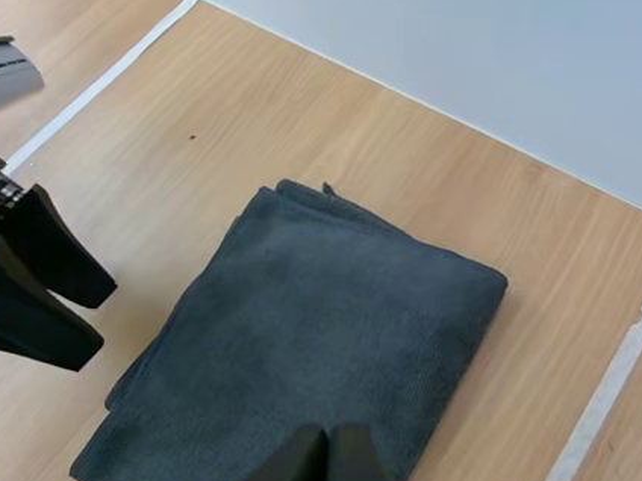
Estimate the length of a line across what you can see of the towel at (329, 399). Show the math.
Real size ≈ 17.0 cm
Edge pixels: (172, 315), (422, 449)
Size in the image = √((422 - 172)² + (449 - 315)²) = 284 px
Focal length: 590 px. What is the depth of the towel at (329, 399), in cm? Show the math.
Depth = focal length × real size / size in the image = 590 × 17.0 / 284 = 35.3 cm
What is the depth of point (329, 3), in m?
0.41
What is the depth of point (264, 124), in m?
0.44
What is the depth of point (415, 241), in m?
0.38
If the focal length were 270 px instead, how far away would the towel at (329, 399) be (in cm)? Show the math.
Depth = focal length × real size / size in the image = 270 × 17.0 / 284 = 16.2 cm
